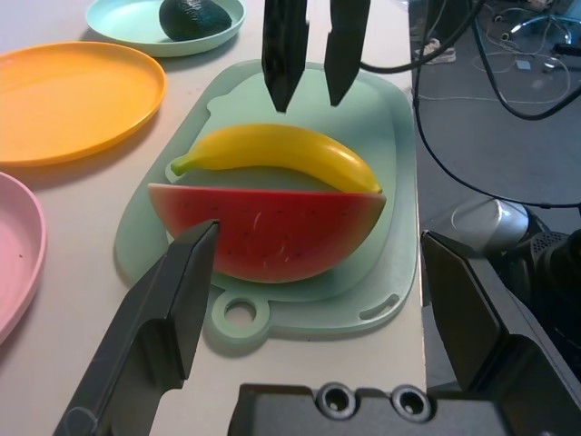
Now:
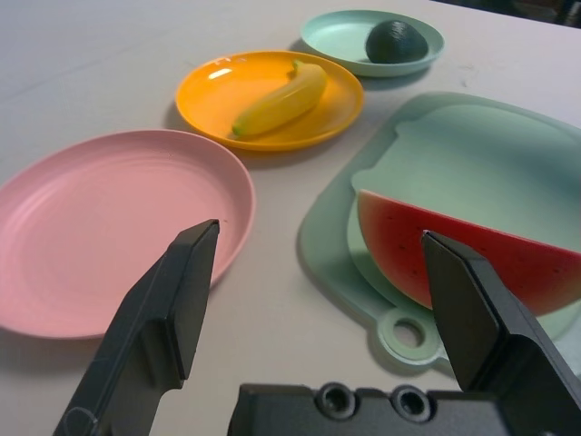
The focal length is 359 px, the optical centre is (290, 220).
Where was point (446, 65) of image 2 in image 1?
[251, 33]
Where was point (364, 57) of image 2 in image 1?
[164, 37]
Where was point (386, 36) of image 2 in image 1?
[178, 11]
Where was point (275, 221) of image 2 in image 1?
[86, 237]
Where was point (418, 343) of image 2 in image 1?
[252, 319]
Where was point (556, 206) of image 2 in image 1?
[360, 150]
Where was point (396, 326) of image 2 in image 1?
[229, 309]
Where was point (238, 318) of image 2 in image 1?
[53, 362]
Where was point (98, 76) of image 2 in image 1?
out of view
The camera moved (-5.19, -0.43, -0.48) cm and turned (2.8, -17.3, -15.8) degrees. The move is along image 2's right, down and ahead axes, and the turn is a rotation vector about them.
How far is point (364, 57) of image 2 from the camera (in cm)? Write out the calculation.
Match in image 1: (164, 37)
Lens distortion: small
With the camera's turn undone = (164, 37) rotated by (-2.8, 17.3, 15.8) degrees = (326, 53)
Shift in x = 326 − 364 = -38 px
Pixels from centre = 326 − 290 = 36 px
Depth = (focal length × move right − pixels from centre × move ahead) / shift = (359 × (-5.19) − 36 × (-0.48)) / (-38) = (-1863.21 − (-17.28)) / (-38) = -1845.93 / (-38) = 48.6 cm
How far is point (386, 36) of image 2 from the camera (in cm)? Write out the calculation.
Match in image 1: (178, 11)
Lens distortion: small
With the camera's turn undone = (178, 11) rotated by (-2.8, 17.3, 15.8) degrees = (345, 31)
Shift in x = 345 − 386 = -41 px
Pixels from centre = 345 − 290 = 55 px
Depth = (focal length × move right − pixels from centre × move ahead) / shift = (359 × (-5.19) − 55 × (-0.48)) / (-41) = (-1863.21 − (-26.4)) / (-41) = -1836.81 / (-41) = 44.8 cm
